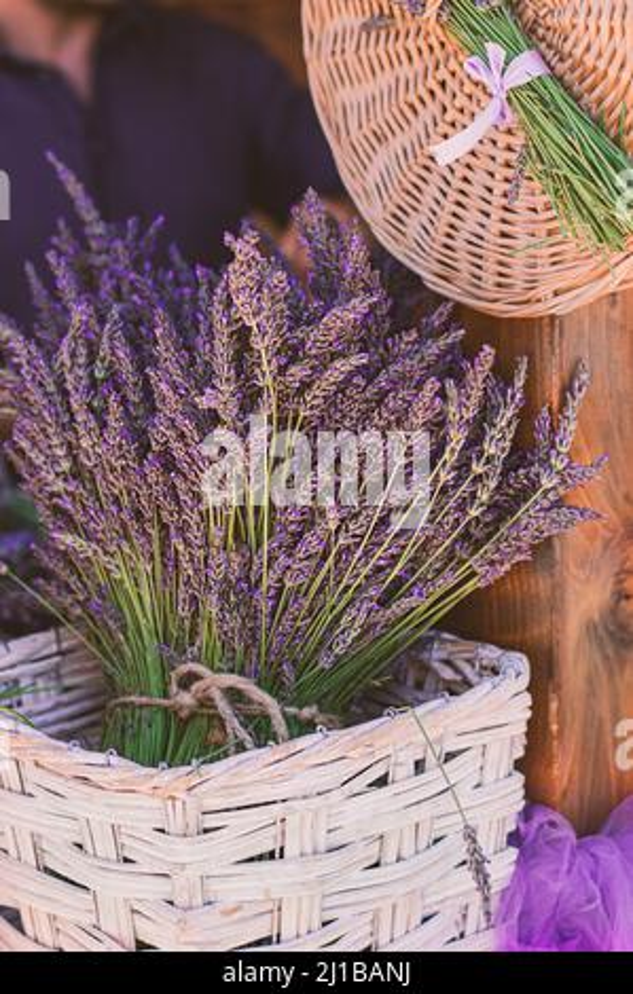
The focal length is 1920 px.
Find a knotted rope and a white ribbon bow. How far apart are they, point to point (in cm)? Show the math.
Knotted rope: pixel (221, 707), depth ≈ 110.3 cm
White ribbon bow: pixel (498, 102), depth ≈ 108.6 cm
Gap across the image ≈ 38.0 cm
Depth gap = 110.3 - 108.6 = 1.7 cm
Straight-line distance = sqrt(gap across the image^2 + depth gap^2) = sqrt(38.0^2 + 1.7^2) = 38.0 cm
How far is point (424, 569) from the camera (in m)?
1.147
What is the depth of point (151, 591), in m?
1.147
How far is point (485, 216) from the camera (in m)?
1.133
